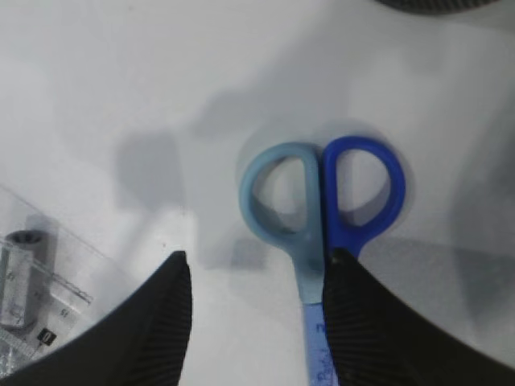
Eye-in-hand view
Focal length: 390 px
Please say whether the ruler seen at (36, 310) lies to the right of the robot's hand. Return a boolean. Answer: false
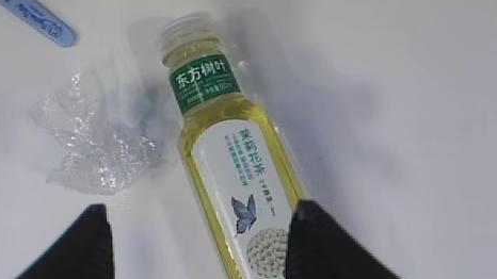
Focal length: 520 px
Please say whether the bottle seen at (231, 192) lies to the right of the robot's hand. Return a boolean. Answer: true
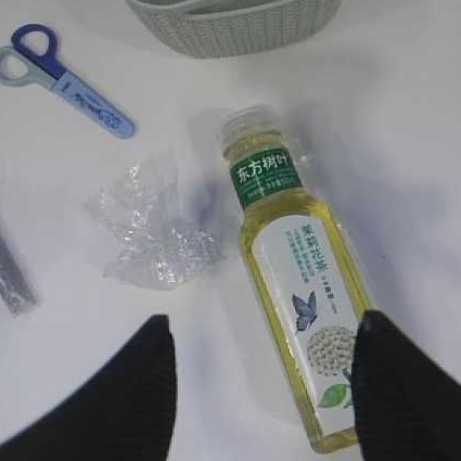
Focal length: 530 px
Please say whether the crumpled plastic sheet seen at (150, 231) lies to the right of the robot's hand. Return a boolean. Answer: false
